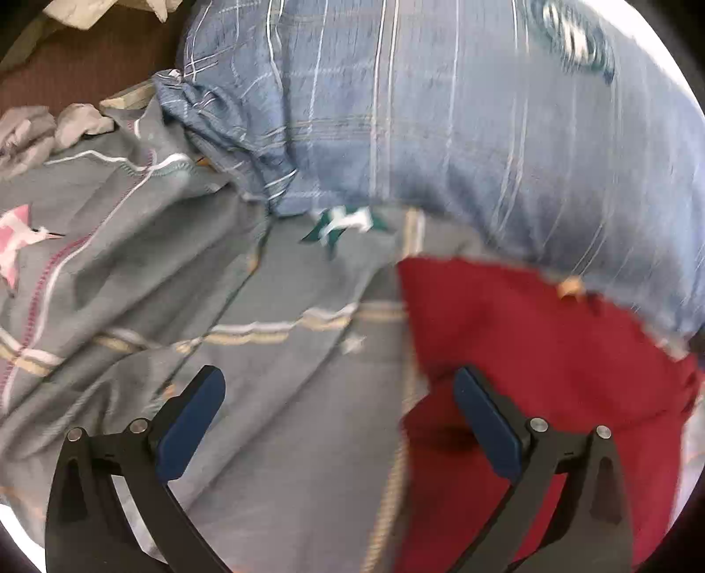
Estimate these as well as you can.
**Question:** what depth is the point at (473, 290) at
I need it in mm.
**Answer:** 165 millimeters

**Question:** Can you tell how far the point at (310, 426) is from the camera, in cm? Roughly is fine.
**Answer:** 14 centimeters

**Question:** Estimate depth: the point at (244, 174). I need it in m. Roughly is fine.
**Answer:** 0.26 meters

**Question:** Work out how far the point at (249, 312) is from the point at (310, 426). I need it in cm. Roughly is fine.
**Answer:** 10 centimeters

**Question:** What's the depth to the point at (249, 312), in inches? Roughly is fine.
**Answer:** 8 inches

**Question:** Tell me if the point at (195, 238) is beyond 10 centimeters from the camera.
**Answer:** yes

